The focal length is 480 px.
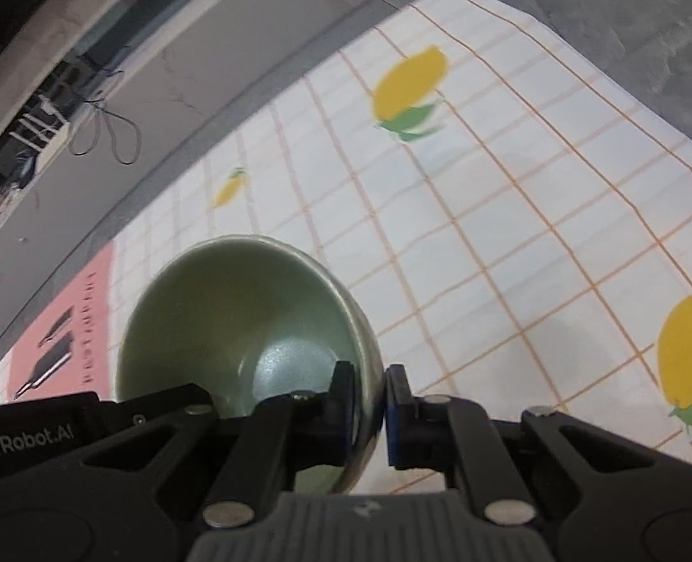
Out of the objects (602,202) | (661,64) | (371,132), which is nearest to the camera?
(602,202)

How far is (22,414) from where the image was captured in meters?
0.10

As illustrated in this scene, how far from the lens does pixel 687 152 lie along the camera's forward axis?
235 mm

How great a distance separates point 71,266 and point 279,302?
5.548 ft

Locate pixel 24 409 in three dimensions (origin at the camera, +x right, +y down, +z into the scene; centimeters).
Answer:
(-8.0, 3.2, 9.7)

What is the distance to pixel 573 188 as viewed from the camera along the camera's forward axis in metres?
0.27

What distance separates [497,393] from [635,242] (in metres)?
0.12

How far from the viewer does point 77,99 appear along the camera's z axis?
4.614 feet

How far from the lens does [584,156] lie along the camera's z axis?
0.902 feet

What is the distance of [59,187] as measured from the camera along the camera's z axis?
1398mm

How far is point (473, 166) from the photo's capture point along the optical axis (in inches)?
12.56

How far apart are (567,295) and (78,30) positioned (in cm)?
168.2

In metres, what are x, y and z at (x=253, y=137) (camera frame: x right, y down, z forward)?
(-0.098, -0.149, 0.485)

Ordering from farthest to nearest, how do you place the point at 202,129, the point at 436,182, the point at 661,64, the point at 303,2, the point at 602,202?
the point at 202,129 → the point at 303,2 → the point at 661,64 → the point at 436,182 → the point at 602,202

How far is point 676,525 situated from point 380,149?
355 millimetres

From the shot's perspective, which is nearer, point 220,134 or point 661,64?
point 661,64

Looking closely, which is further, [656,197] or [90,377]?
[90,377]

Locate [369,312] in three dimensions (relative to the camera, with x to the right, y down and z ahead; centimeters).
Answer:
(1.5, 2.0, 30.9)

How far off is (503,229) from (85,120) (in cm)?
144.4

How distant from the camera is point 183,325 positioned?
15.8cm

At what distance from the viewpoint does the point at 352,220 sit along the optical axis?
0.35 metres

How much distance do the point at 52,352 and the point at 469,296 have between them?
1.691 ft

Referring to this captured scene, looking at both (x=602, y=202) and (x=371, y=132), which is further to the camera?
(x=371, y=132)
